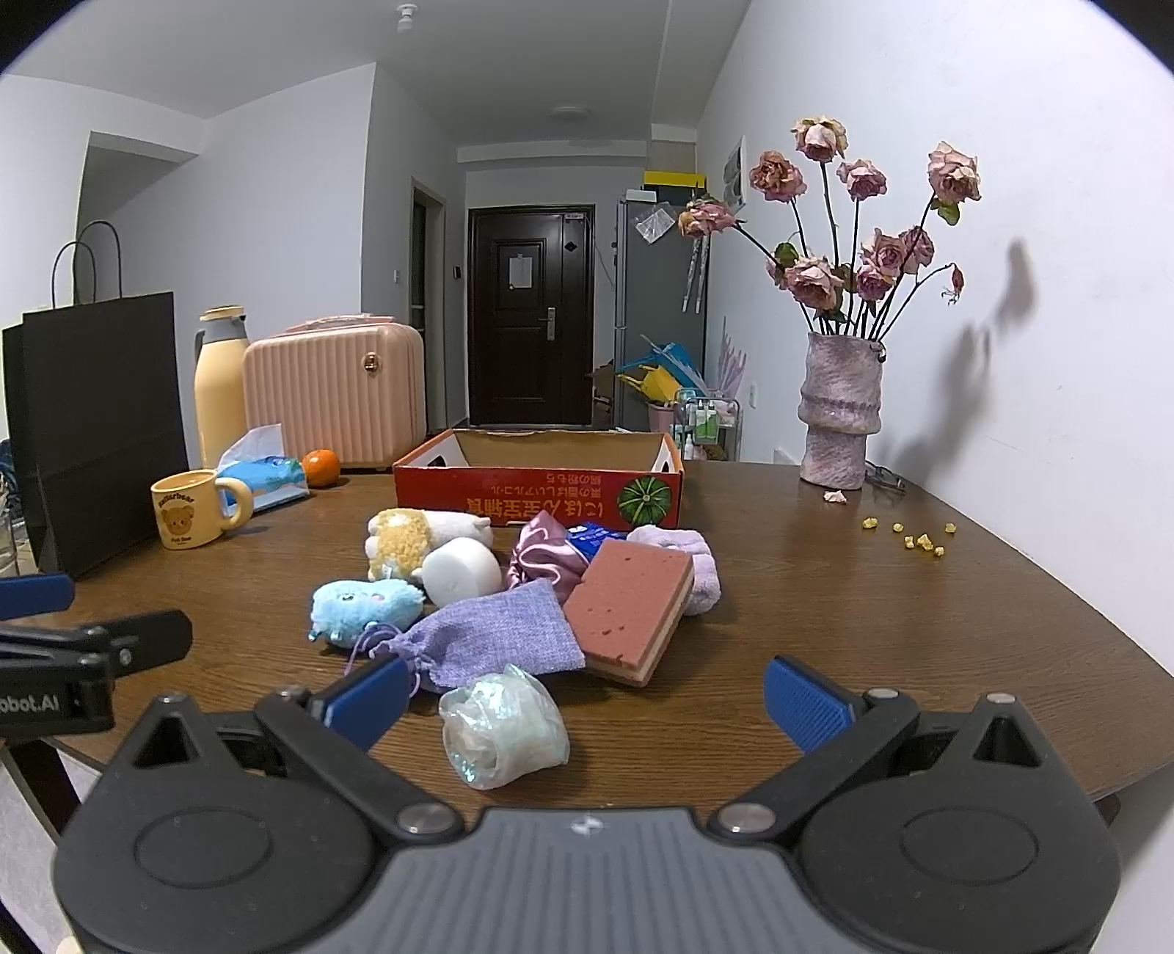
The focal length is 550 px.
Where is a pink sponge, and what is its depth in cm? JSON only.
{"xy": [632, 613], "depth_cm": 35.6}
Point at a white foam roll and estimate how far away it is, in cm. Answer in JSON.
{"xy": [463, 573], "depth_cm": 41.0}
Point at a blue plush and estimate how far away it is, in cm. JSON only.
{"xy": [367, 602], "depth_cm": 37.3}
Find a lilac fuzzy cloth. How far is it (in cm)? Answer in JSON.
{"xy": [706, 587], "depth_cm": 42.0}
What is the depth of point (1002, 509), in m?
0.623
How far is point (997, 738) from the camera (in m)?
0.070
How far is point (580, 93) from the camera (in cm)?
296.7
